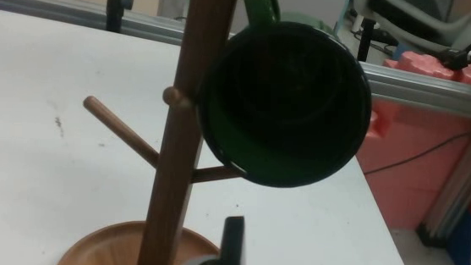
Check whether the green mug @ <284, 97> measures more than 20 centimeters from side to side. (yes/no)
no

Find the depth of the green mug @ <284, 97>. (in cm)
35.4 centimeters

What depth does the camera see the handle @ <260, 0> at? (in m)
0.257 meters

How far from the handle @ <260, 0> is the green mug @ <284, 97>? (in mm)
107 millimeters

